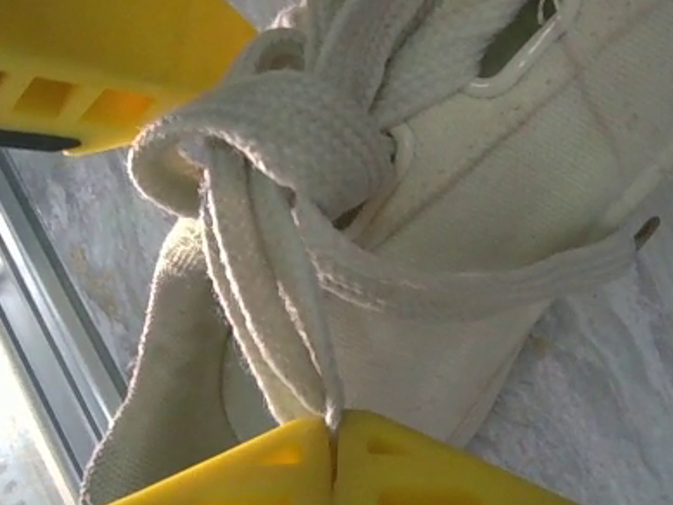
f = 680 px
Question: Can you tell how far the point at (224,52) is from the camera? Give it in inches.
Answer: Around 4.6 inches.

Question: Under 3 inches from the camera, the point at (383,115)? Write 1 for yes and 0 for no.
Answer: 0

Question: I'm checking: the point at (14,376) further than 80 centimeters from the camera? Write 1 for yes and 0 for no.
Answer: 0

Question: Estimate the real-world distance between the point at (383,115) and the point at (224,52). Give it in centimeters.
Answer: I get 3.2 centimeters.

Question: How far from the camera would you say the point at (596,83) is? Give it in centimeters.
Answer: Close to 10.5 centimeters.

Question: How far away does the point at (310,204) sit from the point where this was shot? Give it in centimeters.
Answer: It's 9.2 centimeters away.

